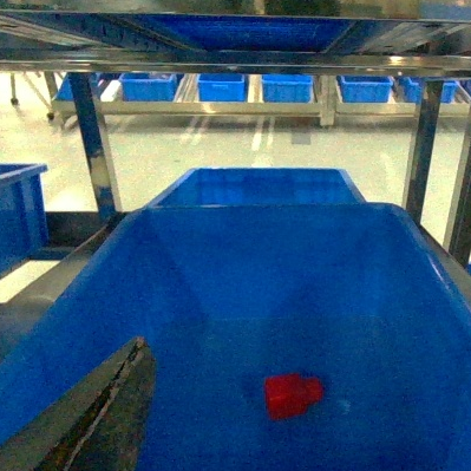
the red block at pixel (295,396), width 4.4 centimeters
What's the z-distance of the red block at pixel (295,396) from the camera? 48.7 centimeters
